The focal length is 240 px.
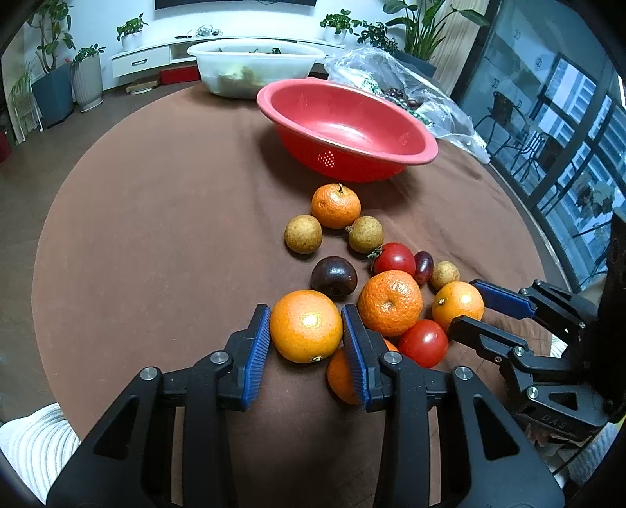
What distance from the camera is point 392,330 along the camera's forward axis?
0.129m

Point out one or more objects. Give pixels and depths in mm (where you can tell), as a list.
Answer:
- brown desk [156,233]: 163 mm
- red bowl [390,152]
- white tub [253,58]: 245 mm

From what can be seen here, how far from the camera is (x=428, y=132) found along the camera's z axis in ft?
0.796

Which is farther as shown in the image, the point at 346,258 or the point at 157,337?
the point at 346,258

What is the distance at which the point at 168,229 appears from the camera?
0.547 ft

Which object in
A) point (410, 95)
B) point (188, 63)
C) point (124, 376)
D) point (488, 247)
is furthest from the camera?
point (188, 63)

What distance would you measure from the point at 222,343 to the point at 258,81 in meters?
0.346

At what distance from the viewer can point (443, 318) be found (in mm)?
144

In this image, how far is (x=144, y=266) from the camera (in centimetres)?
14.5

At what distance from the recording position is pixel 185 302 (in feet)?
0.455

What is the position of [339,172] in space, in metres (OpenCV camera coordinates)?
(0.031, -0.072, 0.214)

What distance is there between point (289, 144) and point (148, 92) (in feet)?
6.927

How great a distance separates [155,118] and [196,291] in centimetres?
29.5

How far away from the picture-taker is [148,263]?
5.80 inches

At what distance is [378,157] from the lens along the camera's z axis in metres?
0.170

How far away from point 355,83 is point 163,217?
1.128ft

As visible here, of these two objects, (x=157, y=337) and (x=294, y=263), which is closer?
(x=157, y=337)

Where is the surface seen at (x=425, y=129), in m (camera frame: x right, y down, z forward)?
(0.149, -0.151, 0.247)
